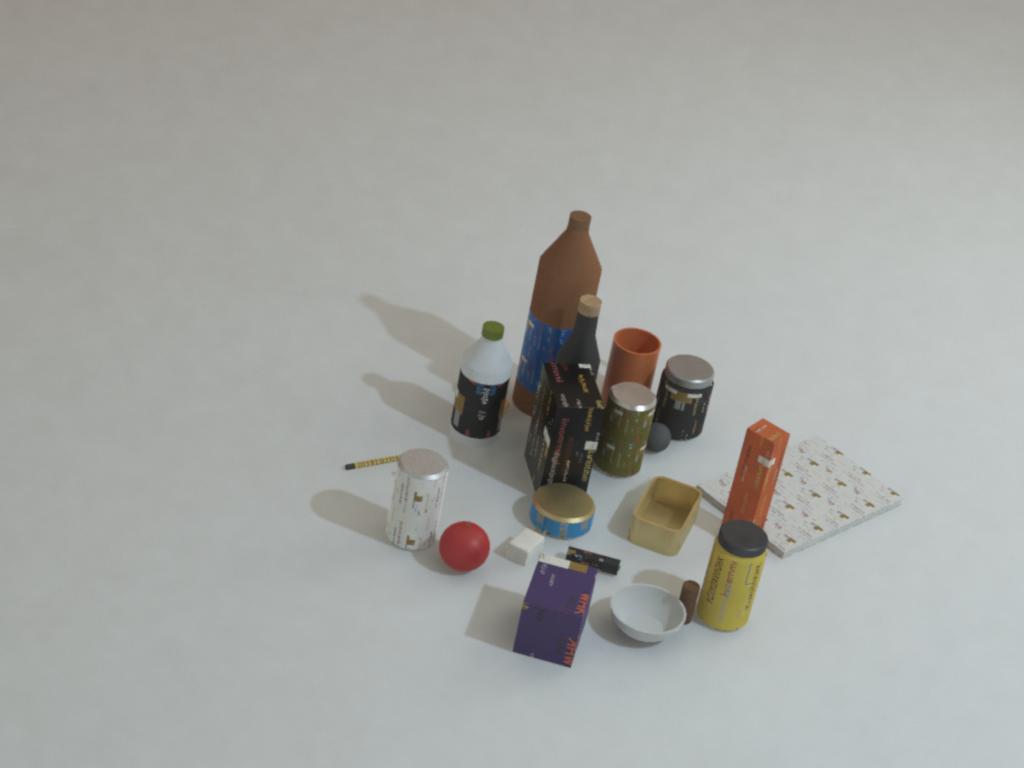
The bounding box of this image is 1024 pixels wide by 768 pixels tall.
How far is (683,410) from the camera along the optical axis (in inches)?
126.60

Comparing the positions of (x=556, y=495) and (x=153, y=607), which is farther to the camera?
(x=556, y=495)

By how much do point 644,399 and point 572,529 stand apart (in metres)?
0.220

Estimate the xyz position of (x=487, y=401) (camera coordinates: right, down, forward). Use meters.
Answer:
(-0.033, 0.024, 3.115)

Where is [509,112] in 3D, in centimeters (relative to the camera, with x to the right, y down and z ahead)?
(-0.4, -47.7, 400.8)

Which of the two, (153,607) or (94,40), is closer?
(153,607)

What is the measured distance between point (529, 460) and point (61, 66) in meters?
1.266

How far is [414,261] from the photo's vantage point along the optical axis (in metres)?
3.540

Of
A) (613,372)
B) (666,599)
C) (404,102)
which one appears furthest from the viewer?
(404,102)

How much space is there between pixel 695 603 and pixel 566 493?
25.4 cm

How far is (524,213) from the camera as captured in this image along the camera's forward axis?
12.206 ft

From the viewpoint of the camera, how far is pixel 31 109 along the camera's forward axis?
3.740m

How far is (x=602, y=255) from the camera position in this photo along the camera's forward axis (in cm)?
364.9

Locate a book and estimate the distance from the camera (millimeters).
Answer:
(813, 497), 3169 millimeters

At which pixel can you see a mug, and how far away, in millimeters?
(631,359), 3219 millimeters

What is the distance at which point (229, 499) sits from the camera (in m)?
2.973

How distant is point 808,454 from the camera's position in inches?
128.14

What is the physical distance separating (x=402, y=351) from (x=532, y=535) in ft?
1.541

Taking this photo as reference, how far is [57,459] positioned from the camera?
298.3cm
